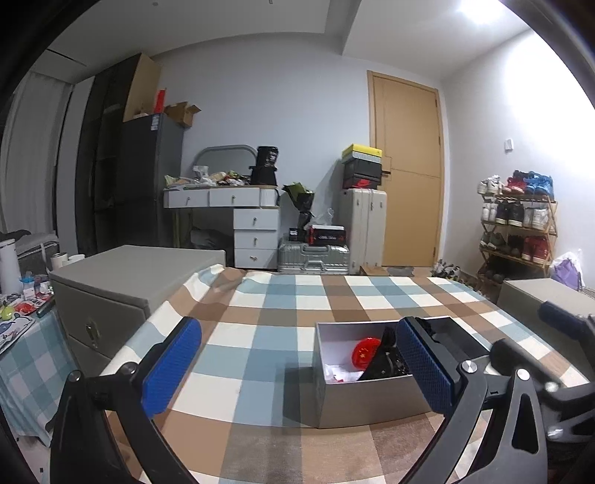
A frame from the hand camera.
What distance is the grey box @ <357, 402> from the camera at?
15 cm.
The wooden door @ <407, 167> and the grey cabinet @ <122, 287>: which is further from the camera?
The wooden door.
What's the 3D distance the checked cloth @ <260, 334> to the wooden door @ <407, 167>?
234 cm.
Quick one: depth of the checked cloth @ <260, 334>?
32 cm.
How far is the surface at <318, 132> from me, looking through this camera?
196 cm.
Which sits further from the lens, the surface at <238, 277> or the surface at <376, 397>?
The surface at <238, 277>.
